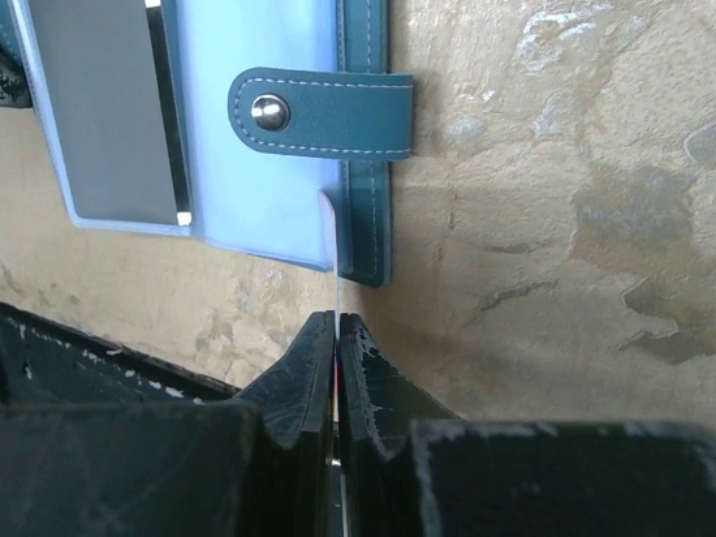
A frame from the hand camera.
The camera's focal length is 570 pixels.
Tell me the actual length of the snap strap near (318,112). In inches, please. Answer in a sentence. In real life, the snap strap near (318,112) is about 2 in long.
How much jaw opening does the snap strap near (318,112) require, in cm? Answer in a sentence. Measured across, the snap strap near (318,112) comes to 2 cm.
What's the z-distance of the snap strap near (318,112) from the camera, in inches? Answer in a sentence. In this image, the depth of the snap strap near (318,112) is roughly 6 in.
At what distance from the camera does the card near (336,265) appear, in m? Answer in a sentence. The card near (336,265) sits 0.17 m from the camera.
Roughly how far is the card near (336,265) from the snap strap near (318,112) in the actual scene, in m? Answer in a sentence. The snap strap near (318,112) lies at a distance from the card near (336,265) of about 0.05 m.
